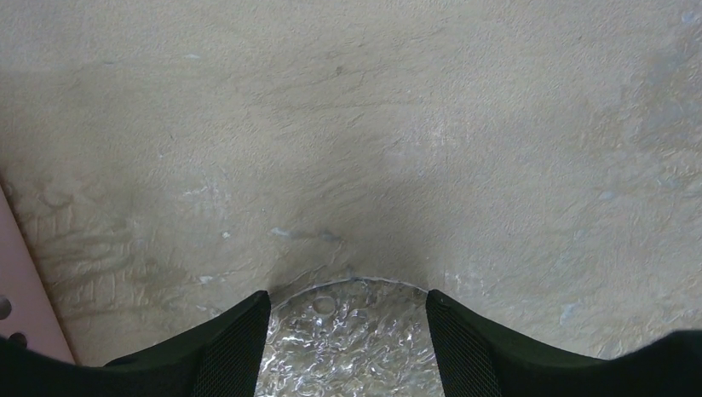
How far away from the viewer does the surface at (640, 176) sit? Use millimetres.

The depth of the surface at (640, 176) is 148 mm.

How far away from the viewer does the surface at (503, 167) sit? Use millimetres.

As far as I can tell, the surface at (503, 167) is 147 mm from the camera.

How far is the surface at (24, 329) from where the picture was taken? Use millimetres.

The surface at (24, 329) sits 137 mm from the camera.

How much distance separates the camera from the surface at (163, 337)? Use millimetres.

Seen from the camera, the surface at (163, 337) lies at a depth of 157 mm.

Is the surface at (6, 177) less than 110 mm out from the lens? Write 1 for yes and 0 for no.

0

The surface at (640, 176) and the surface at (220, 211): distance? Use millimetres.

The Euclidean distance from the surface at (640, 176) to the surface at (220, 211) measures 170 mm.

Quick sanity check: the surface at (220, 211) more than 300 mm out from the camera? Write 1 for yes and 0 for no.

0

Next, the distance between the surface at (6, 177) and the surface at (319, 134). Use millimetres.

The surface at (6, 177) and the surface at (319, 134) are 125 mm apart.

